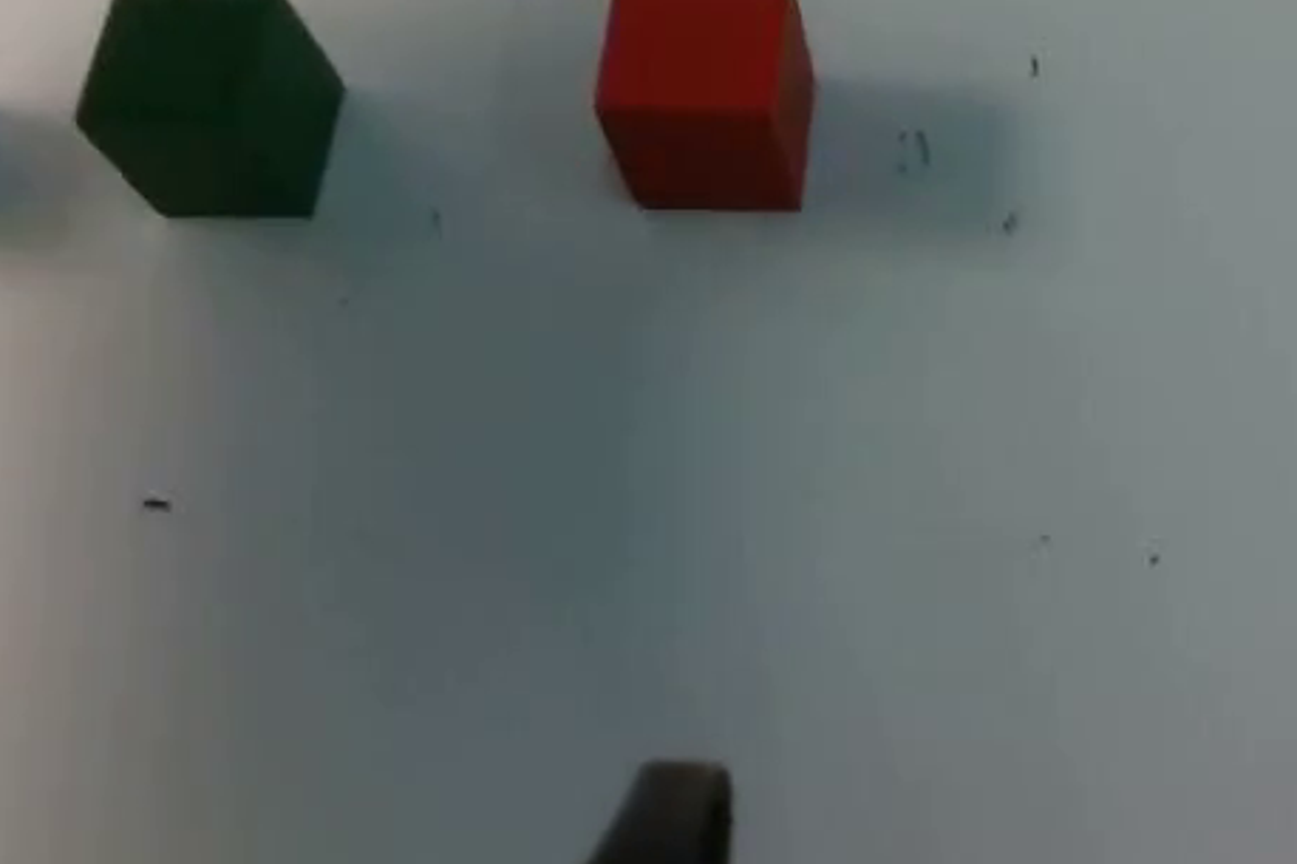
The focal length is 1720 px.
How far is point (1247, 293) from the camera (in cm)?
46.5
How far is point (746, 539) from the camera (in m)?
0.456
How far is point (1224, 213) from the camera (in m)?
0.476
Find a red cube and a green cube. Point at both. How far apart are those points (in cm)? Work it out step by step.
Red cube: pixel (703, 100), depth: about 45.7 cm
Green cube: pixel (213, 94), depth: about 48.2 cm
Gap in the image plane: about 13.7 cm
Depth gap = 48.2 - 45.7 = 2.5 cm
Straight-line distance = sqrt(gap in the image plane^2 + depth gap^2) = sqrt(13.7^2 + 2.5^2) = 13.9 cm
